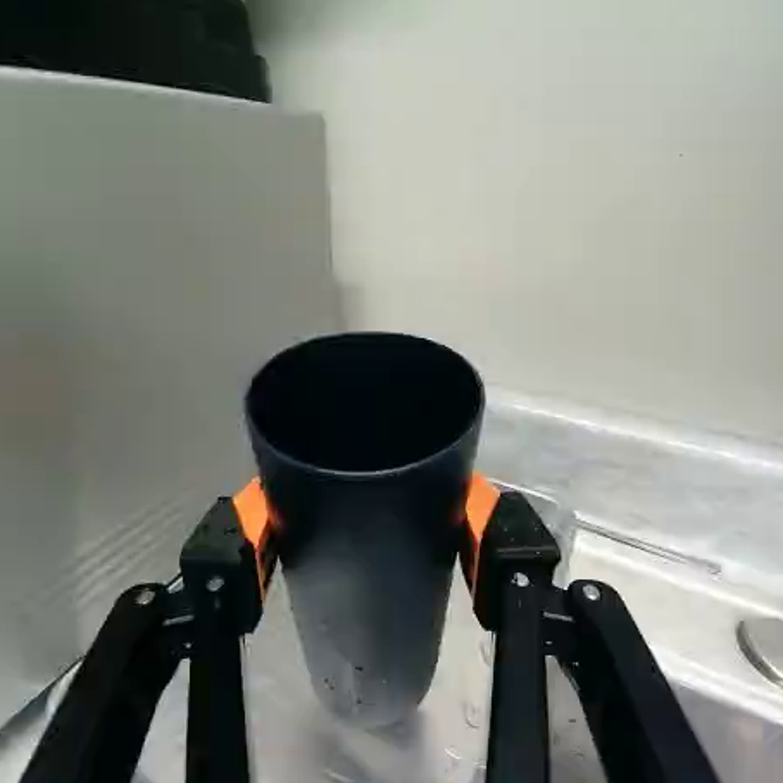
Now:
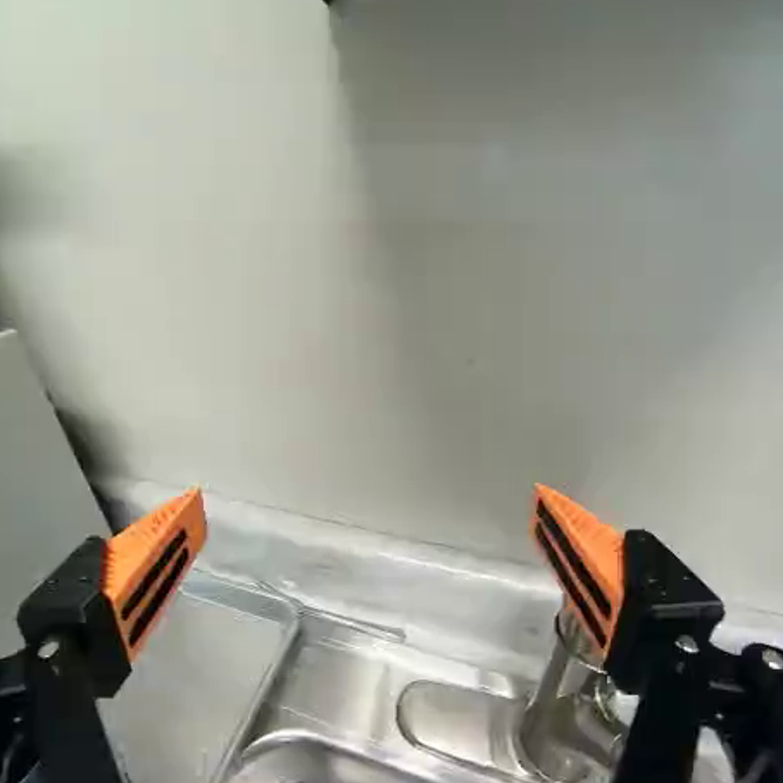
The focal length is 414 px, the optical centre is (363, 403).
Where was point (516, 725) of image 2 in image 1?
out of view
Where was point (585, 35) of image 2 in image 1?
out of view
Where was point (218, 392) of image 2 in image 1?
[514, 223]
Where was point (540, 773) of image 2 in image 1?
out of view
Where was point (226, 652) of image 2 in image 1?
hidden
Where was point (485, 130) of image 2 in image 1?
out of view
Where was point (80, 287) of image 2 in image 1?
[372, 96]
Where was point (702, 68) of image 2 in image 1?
out of view
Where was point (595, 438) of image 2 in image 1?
out of view
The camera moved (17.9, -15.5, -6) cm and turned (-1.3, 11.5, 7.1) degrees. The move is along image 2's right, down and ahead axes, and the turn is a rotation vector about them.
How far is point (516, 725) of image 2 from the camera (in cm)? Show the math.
Match in image 1: out of view, so can't triangulate
Depth ≈ 35.2 cm
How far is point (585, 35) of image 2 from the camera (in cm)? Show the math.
Match in image 1: out of view, so can't triangulate
Depth ≈ 20.9 cm
